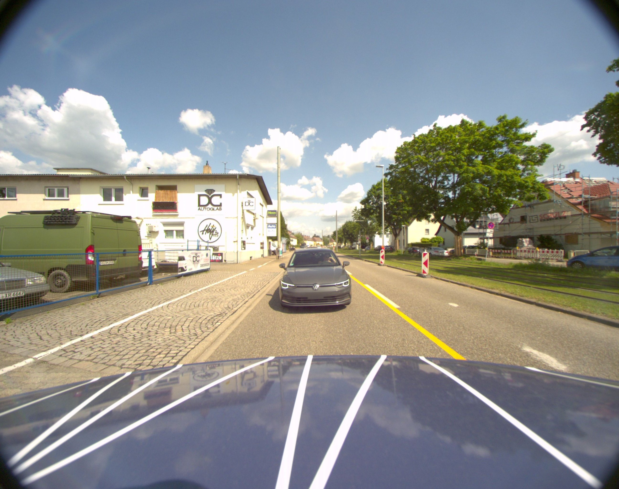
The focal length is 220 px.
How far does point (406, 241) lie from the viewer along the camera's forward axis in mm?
60935

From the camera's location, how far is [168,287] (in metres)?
8.41

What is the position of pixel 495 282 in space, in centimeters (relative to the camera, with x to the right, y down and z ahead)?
(822, 157, 968)

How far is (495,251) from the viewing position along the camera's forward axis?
27.0 metres

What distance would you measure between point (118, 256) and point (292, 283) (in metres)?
6.88

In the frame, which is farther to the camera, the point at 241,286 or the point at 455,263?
the point at 455,263

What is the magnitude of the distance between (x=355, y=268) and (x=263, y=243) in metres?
14.0

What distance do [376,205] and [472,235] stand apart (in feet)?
66.2

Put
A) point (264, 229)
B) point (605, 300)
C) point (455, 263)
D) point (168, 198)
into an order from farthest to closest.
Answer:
1. point (264, 229)
2. point (455, 263)
3. point (168, 198)
4. point (605, 300)

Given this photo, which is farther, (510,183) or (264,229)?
(264,229)

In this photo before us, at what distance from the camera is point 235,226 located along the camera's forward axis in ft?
58.7

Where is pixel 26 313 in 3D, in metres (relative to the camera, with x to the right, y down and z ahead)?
(-6.74, 1.58, 5.15)

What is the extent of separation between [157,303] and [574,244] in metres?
38.2

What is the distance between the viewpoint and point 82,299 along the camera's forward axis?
6577 mm

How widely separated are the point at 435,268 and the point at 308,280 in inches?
520

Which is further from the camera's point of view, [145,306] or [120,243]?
[120,243]

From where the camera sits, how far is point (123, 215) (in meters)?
17.9

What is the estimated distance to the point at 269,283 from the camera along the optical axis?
9.55 metres

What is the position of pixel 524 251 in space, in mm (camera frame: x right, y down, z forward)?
(23055, 520, 23500)

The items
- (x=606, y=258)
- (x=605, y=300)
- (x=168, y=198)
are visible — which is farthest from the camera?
(x=168, y=198)

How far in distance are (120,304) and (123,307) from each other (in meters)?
0.50

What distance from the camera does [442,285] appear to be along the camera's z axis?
901cm

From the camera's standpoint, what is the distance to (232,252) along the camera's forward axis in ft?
58.8
